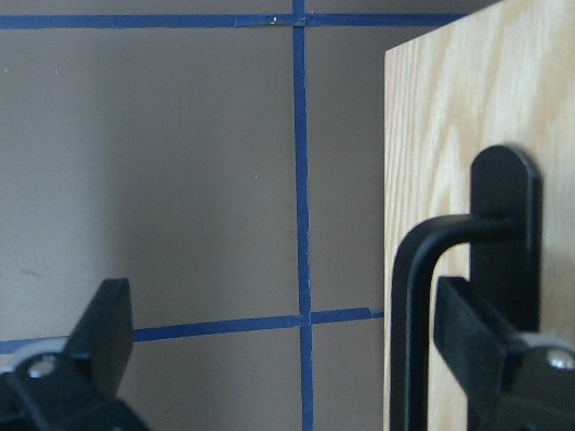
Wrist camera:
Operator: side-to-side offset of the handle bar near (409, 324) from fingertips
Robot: 3.6 centimeters to the right
